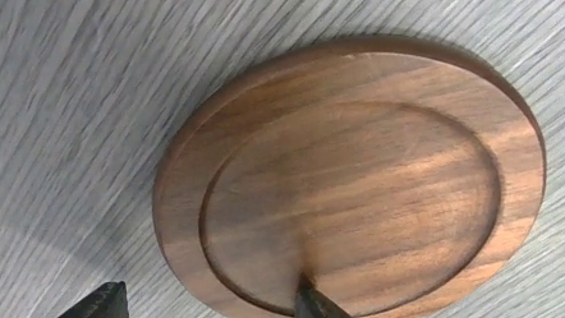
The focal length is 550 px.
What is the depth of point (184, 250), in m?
0.134
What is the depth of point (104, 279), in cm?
15.5
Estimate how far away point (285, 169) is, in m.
0.119
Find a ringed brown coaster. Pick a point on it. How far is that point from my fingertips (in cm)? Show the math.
Where the fingertips would meet: pixel (209, 294), depth: about 14.9 cm
Ringed brown coaster: pixel (352, 173), depth: about 11.9 cm
Ahead = object depth - fingertip depth = 11.9 - 14.9 = -3.0 cm
Right of the fingertips: about 3.1 cm
Down from the fingertips: about -3.0 cm
Straight-line distance = sqrt(ahead^2 + right^2 + down^2) = sqrt((-3.0)^2 + 3.1^2 + (-3.0)^2) = 5.3 cm
